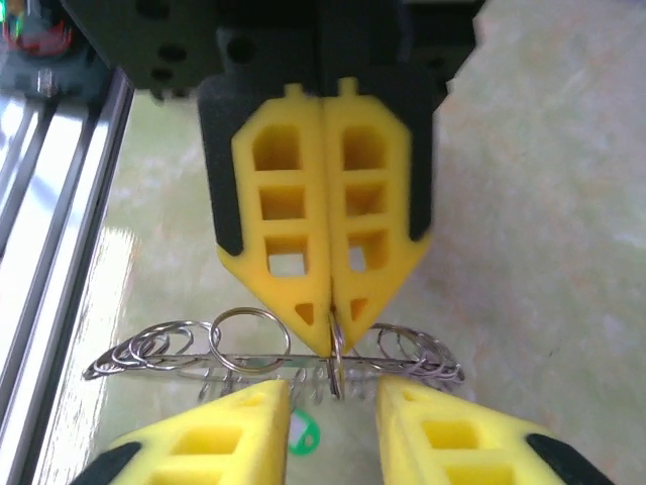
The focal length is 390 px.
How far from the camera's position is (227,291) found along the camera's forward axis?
0.263 m

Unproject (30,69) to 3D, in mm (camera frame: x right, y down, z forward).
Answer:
(-223, -131, 294)

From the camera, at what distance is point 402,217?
9.4cm

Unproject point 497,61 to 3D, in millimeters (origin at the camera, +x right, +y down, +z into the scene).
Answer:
(193, -205, 438)

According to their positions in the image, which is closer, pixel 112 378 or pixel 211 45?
pixel 211 45

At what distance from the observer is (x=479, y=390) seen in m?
0.273

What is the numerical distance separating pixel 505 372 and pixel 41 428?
293 mm

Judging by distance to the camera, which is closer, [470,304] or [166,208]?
[166,208]

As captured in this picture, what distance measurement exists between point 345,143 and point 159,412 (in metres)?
0.206

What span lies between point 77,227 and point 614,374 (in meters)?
0.408

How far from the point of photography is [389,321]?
279 mm

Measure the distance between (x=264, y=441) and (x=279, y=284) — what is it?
1.41 inches

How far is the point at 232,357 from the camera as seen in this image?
24.4 centimetres

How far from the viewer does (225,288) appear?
0.263m

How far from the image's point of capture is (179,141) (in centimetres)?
30.3

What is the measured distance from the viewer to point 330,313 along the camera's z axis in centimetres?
9.6

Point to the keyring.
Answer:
(192, 356)

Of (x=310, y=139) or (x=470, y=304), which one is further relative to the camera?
(x=470, y=304)
